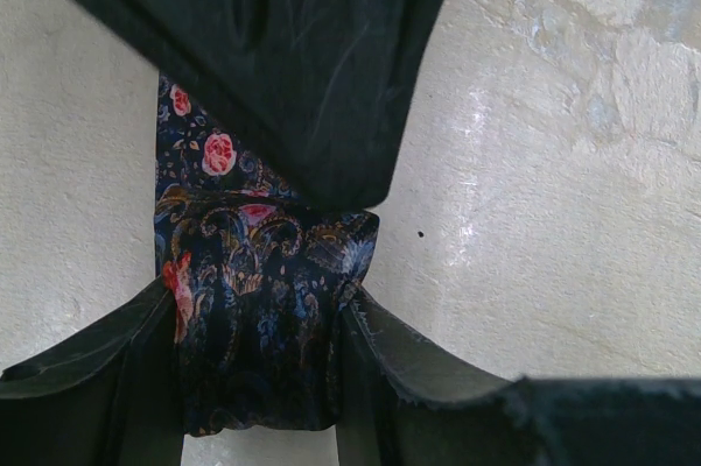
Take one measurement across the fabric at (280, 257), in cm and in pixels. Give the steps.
Real size ≈ 5.0 cm
Edge pixels: (157, 255), (370, 259)
Size in pixels = sqrt((370 - 157)^2 + (259 - 255)^2) = 213 px
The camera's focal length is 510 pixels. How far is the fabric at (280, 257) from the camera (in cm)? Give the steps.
Depth = focal length * real size / size in pixels = 510 * 5.0 / 213 = 12.0 cm
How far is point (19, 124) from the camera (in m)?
0.16
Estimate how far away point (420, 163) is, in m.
0.16
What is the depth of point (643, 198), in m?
0.16
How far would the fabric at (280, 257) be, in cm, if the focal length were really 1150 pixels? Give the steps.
Depth = focal length * real size / size in pixels = 1150 * 5.0 / 213 = 27.0 cm
